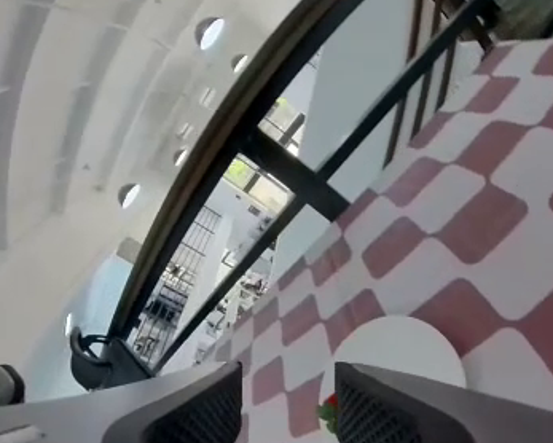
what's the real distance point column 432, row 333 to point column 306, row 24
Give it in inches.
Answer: Approximately 18.4 inches.
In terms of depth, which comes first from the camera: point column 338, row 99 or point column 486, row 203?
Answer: Point column 486, row 203.
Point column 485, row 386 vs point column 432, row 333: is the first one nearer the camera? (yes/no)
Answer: Yes.
